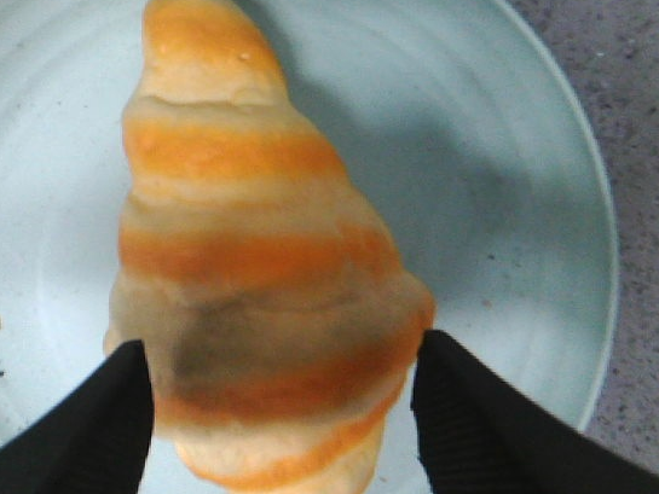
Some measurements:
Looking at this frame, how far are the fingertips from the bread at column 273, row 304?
about 2.0cm

